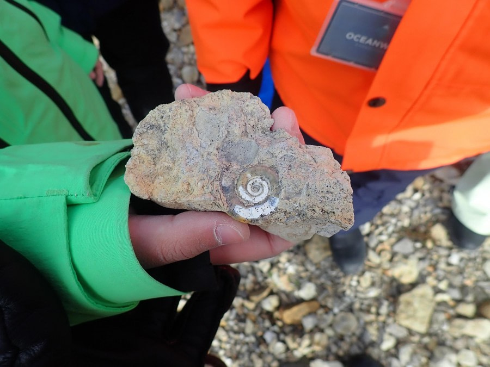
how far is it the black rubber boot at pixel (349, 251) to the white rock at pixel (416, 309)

Roughly 17.4 centimetres

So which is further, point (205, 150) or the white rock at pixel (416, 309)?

The white rock at pixel (416, 309)

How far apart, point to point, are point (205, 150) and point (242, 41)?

Roughly 21.9 centimetres

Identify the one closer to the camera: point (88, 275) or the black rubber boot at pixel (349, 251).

Point (88, 275)

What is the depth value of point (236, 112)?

Roughly 58.8 centimetres

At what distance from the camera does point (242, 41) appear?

Roughly 71.0 centimetres

